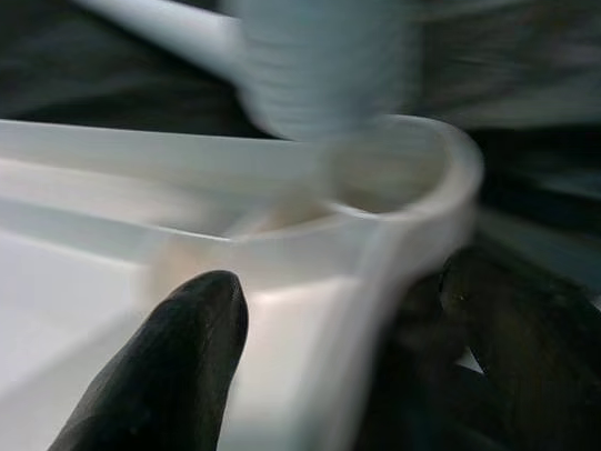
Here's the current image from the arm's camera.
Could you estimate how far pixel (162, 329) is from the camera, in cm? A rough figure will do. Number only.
7
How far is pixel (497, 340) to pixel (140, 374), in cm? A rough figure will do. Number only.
6
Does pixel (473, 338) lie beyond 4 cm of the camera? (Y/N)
Y
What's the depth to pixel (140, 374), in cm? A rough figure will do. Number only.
6
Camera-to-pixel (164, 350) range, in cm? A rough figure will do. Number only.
7
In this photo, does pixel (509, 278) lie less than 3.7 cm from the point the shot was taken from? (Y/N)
N
